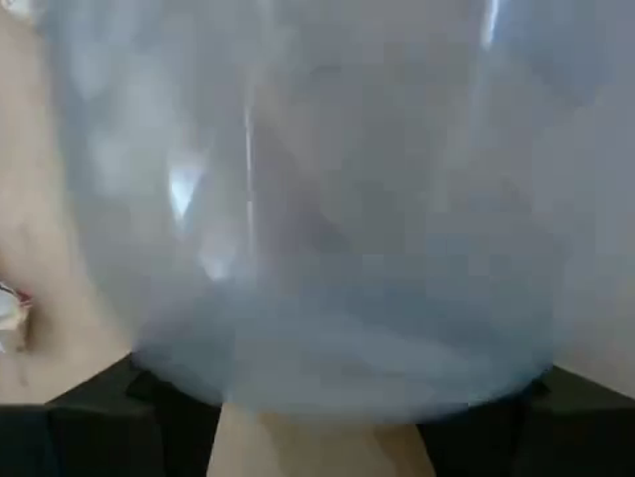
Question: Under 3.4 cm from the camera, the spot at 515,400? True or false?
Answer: False

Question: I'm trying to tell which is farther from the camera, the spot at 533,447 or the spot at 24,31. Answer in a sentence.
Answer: Of the spot at 533,447 and the spot at 24,31, the more distant from the viewpoint is the spot at 24,31.

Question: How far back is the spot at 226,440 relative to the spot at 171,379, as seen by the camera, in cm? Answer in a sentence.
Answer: Measured from the camera, the spot at 226,440 sits behind the spot at 171,379 by 3 cm.

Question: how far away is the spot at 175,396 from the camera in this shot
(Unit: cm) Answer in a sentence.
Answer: The picture puts the spot at 175,396 at a depth of 6 cm.

